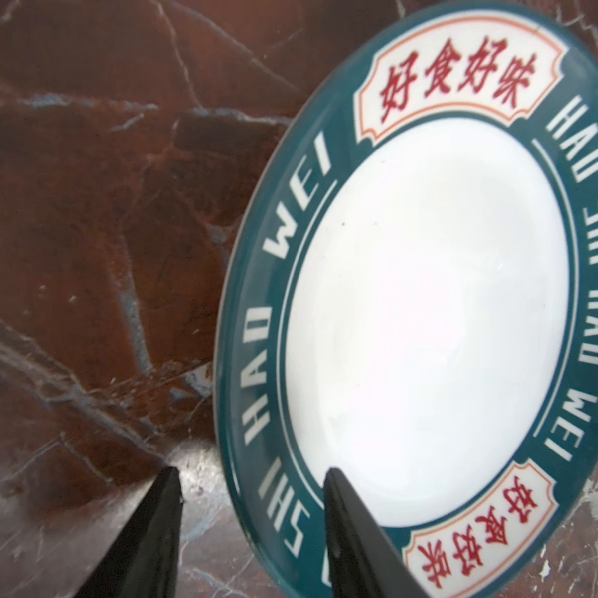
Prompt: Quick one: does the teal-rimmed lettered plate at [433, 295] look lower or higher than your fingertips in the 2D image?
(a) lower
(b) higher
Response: b

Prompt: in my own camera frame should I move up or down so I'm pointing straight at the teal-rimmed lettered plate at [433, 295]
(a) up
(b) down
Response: a

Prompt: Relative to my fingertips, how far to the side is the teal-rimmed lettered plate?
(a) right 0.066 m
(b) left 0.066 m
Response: a

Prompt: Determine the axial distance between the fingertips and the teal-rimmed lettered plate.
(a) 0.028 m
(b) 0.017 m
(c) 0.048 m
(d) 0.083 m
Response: c

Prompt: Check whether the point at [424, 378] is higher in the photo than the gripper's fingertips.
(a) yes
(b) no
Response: a

